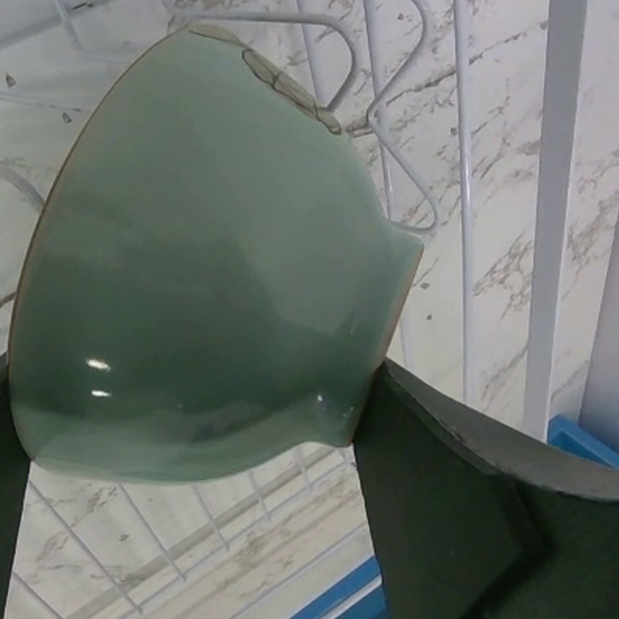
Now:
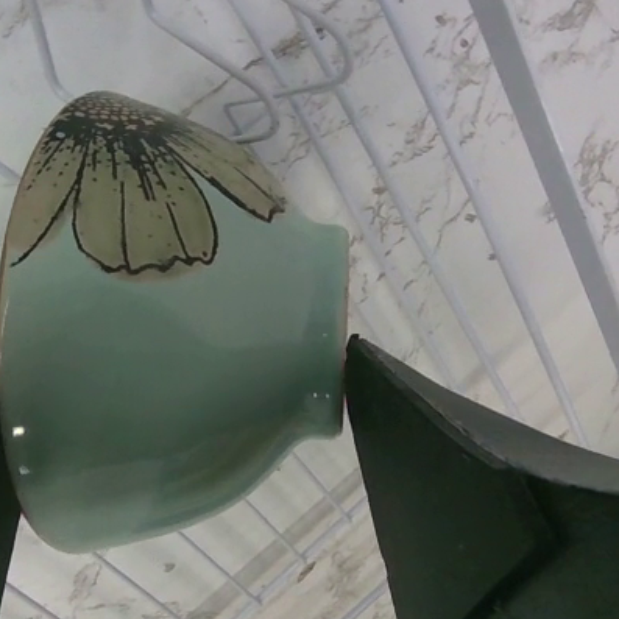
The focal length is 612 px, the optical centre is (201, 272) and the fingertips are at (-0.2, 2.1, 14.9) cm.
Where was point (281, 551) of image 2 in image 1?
[208, 533]
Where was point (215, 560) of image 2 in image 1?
[157, 536]
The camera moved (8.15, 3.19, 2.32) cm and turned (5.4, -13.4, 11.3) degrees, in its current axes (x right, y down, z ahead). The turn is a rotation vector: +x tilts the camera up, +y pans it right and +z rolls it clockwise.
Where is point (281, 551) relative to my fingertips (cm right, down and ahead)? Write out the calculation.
In image 1: (208, 533)
Lens distortion: small
Without the rotation = (208, 533) rotated by (-5.4, 13.4, -11.3) degrees = (420, 595)
Disparity in x = 420 - 281 = 139 px
Pixels from centre = 420 - 201 = 219 px
Depth = (focal length * move right - pixels from centre * move ahead) / disparity = (612 * 8.15 - 219 * 2.32) / 139 = (4987.8 - 508.08) / 139 = 4479.72 / 139 = 32.2 cm
Right of the camera = (x - centre x) * depth / focal length = (281 - 201) * 32.2 / 612 = 4.2 cm
Down from the camera = (y - centre y) * depth / focal length = (551 - 272) * 32.2 / 612 = 14.7 cm
From the fingertips = (right, down, depth) - fingertips = (4.2, 14.7, 32.2) - (-0.2, 2.1, 14.9) = (4.4, 12.6, 17.3) cm
Would the fingertips close on that exact spot? no
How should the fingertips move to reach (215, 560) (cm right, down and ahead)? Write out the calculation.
In image 1: (157, 536)
Lens distortion: small
Without the rotation = (157, 536) rotated by (-5.4, 13.4, -11.3) degrees = (364, 603)
Disparity in x = 364 - 215 = 149 px
Pixels from centre = 364 - 201 = 163 px
Depth = (focal length * move right - pixels from centre * move ahead) / disparity = (612 * 8.15 - 163 * 2.32) / 149 = (4987.8 - 378.16) / 149 = 4609.64 / 149 = 30.9 cm
Right of the camera ~ 0.7 cm
Down from the camera ~ 14.7 cm
From the fingertips = (right, down, depth) - fingertips = (0.7, 14.7, 30.9) - (-0.2, 2.1, 14.9) = (0.9, 12.6, 16.0) cm
Would the fingertips close on that exact spot? no
